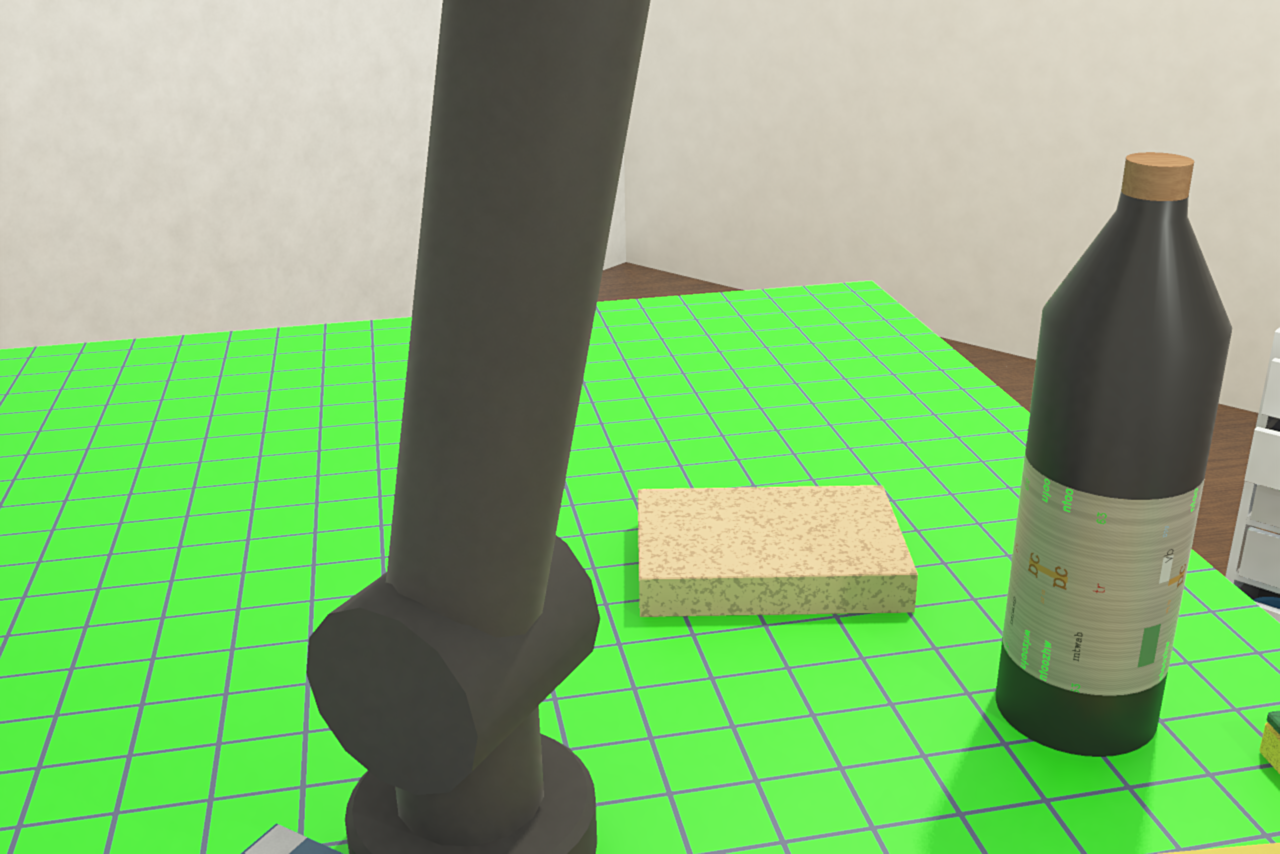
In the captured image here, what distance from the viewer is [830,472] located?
3.299 feet

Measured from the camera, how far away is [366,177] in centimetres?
331.9

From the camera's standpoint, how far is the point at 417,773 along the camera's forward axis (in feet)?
1.813

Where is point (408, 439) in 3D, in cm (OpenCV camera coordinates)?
(-9.1, 0.5, 50.9)

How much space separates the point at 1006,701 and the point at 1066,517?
129 millimetres

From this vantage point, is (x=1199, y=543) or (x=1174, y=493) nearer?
(x=1174, y=493)

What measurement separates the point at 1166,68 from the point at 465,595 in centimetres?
287.1

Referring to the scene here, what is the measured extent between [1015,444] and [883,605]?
11.39 inches

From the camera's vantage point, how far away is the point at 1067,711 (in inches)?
27.01

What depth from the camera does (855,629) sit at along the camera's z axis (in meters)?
0.807

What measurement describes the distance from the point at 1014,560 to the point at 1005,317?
2.840 m

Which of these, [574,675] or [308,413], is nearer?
[574,675]

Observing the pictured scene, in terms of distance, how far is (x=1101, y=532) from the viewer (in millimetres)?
639

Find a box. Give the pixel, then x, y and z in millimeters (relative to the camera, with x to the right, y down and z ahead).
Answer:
(772, 552), at (86, 81, 837)

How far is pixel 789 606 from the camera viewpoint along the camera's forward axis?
820 millimetres

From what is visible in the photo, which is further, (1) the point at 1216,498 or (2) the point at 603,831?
(1) the point at 1216,498

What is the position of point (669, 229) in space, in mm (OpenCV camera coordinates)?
(92, -618, 4055)

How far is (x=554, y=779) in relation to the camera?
628mm
